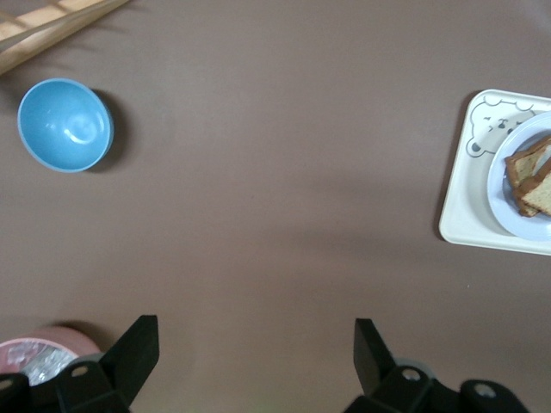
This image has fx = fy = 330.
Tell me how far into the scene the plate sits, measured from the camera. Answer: 56.4 cm.
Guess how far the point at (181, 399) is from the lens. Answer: 65.7 cm.
